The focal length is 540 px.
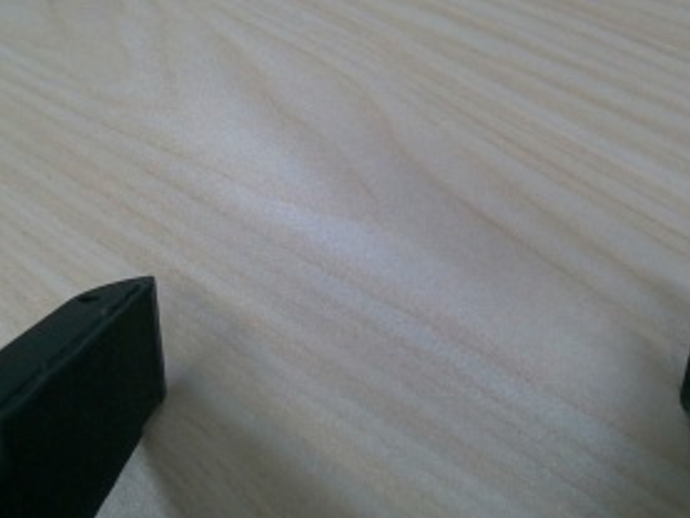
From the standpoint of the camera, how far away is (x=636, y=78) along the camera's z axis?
0.424 feet

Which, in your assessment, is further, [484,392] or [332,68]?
[332,68]

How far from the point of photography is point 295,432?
3.74 inches

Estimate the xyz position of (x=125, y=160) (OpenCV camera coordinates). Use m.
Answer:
(-0.049, -0.022, 0.123)

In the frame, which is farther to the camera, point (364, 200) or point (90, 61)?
point (90, 61)

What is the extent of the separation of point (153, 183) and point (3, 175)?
0.03 meters

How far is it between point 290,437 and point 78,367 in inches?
1.68

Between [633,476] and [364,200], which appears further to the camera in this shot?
[364,200]

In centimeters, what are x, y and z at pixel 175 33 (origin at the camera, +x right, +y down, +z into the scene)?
(-4.4, -5.8, 14.1)

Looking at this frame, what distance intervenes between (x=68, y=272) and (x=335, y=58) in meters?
0.08

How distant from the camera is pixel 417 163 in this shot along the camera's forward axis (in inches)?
4.72

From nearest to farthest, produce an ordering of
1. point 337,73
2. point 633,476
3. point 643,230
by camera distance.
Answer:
point 633,476
point 643,230
point 337,73

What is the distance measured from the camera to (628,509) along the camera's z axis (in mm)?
87

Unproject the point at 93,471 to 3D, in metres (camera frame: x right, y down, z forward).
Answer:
(-0.030, 0.026, 0.067)

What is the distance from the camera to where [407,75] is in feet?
0.43

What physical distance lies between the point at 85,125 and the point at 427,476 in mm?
108

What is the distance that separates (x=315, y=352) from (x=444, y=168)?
0.05 m

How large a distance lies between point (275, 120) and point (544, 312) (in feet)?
0.24

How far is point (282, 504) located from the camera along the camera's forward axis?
0.295 feet

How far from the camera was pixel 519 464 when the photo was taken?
0.298ft

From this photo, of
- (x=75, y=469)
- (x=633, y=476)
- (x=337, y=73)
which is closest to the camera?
(x=75, y=469)

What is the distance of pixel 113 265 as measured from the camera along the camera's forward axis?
0.366ft

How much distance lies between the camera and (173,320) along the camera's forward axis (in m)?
0.11
